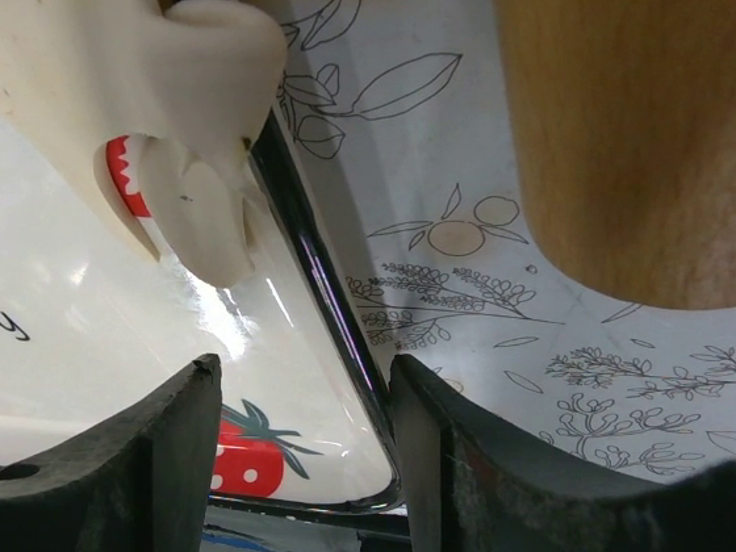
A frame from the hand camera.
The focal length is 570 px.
1. Which is nearer to the camera, would you say: point (335, 334) or point (527, 213)?
(A) point (527, 213)
(B) point (335, 334)
A
2. Tell me the distance from the viewpoint to point (250, 442).
(A) 312 mm
(B) 215 mm
B
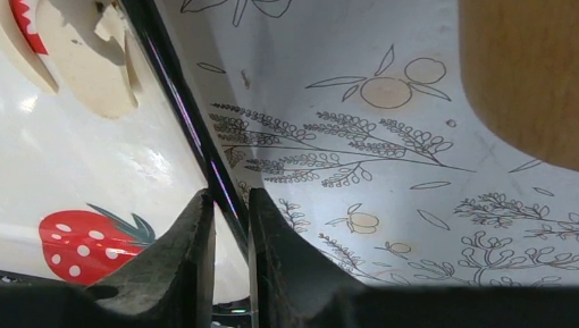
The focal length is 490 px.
3. Which is nearer to the camera, would you say: point (84, 102) or point (252, 23)?
(A) point (84, 102)
(B) point (252, 23)
B
4. Tell me the distance from the viewpoint to point (184, 297).
(A) 128 mm
(B) 74 mm
B
